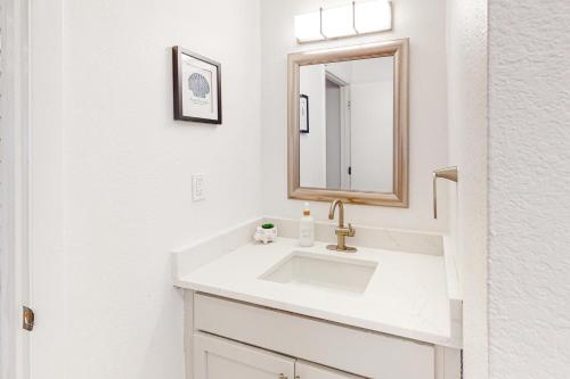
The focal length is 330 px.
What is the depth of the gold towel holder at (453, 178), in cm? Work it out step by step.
Edges: (437, 169), (437, 218)
Real size ≈ 14.5 cm
Apparent size = 218 − 169 = 49 px
Distance = focal length × real size / apparent size = 330 × 14.5 / 49 = 97.7 cm
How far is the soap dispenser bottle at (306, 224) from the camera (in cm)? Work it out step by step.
Edges: (306, 202), (306, 246)
Real size ≈ 21.0 cm
Apparent size = 246 − 202 = 44 px
Distance = focal length × real size / apparent size = 330 × 21.0 / 44 = 157.5 cm
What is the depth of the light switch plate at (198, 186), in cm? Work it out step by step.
Edges: (198, 173), (198, 201)
Real size ≈ 10.8 cm
Apparent size = 201 − 173 = 28 px
Distance = focal length × real size / apparent size = 330 × 10.8 / 28 = 127.3 cm
